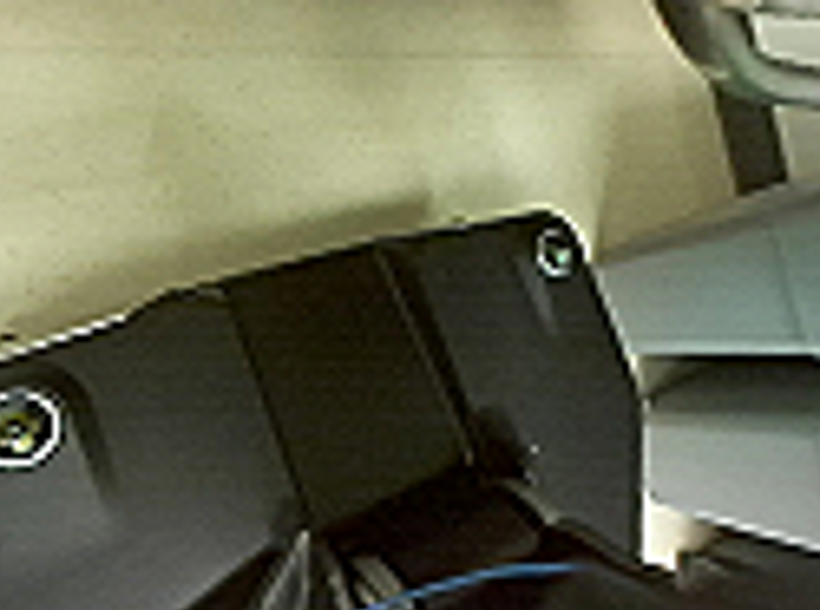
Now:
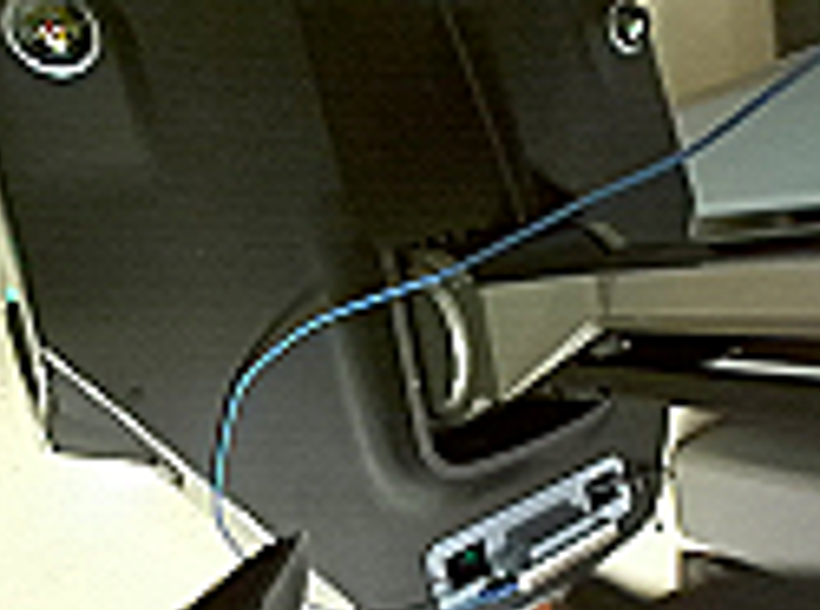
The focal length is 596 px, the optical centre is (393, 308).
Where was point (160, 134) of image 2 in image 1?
[121, 491]
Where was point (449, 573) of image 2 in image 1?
out of view
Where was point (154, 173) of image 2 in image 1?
[117, 530]
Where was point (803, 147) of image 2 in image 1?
[752, 299]
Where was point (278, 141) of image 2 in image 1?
[231, 468]
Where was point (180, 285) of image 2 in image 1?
out of view
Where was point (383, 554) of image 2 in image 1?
out of view
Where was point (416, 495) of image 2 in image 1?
out of view
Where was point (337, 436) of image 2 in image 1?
out of view
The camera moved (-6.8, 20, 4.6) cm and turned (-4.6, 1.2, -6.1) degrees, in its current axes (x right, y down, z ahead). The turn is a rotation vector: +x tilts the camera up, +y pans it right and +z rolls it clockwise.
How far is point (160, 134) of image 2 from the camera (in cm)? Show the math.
Match in image 1: (121, 491)
Lens distortion: small
Without the rotation = (121, 491) rotated by (4.6, -1.2, 6.1) degrees = (96, 411)
Shift in y = 411 − 134 = 277 px
Pixels from centre = 411 − 308 = 103 px
Depth = (focal length × move down − pixels from centre × move ahead) ÷ shift = (596 × 20 − 103 × 4.6) ÷ 277 = (11920 − 473.8) ÷ 277 = 11446.2 ÷ 277 = 41.3 cm
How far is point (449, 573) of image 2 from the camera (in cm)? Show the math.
Match in image 1: out of view, so can't triangulate
Depth by eye ≈ 46.9 cm
